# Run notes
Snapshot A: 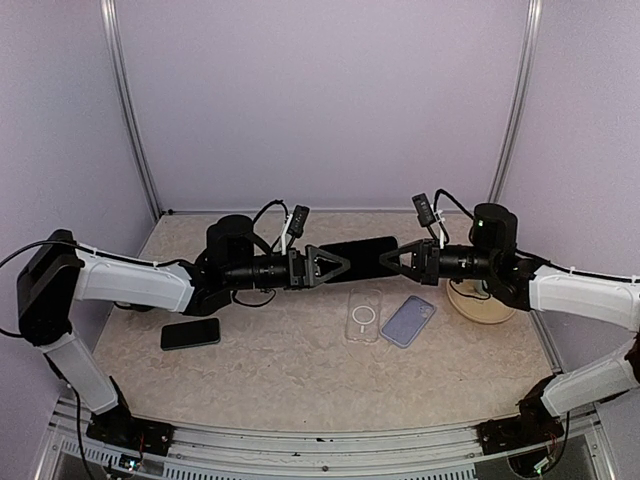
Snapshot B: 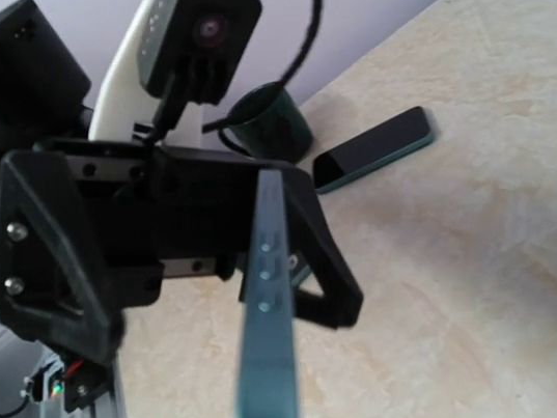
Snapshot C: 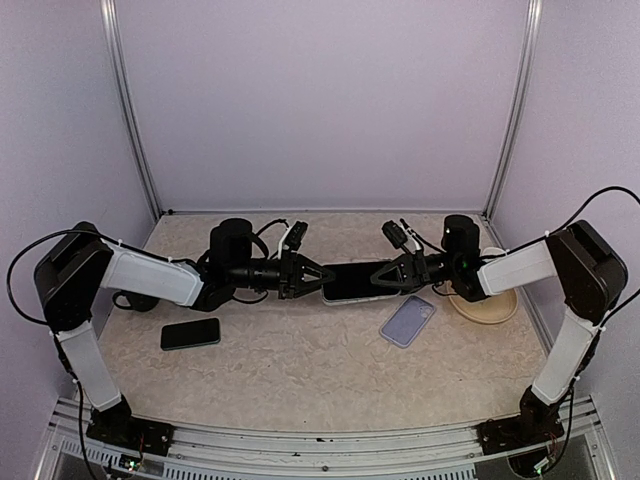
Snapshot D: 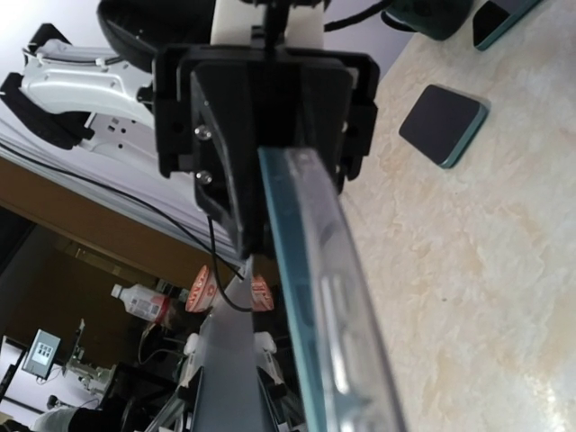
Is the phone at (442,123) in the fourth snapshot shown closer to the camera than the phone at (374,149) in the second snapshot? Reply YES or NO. YES
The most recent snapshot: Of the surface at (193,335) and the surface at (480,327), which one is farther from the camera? surface at (193,335)
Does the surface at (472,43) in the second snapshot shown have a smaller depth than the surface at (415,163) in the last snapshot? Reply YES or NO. NO
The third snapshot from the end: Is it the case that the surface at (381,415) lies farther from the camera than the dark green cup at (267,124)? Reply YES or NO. NO
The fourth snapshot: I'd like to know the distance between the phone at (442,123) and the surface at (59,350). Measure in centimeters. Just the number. 354.3
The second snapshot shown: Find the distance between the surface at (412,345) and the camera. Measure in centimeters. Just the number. 38.9
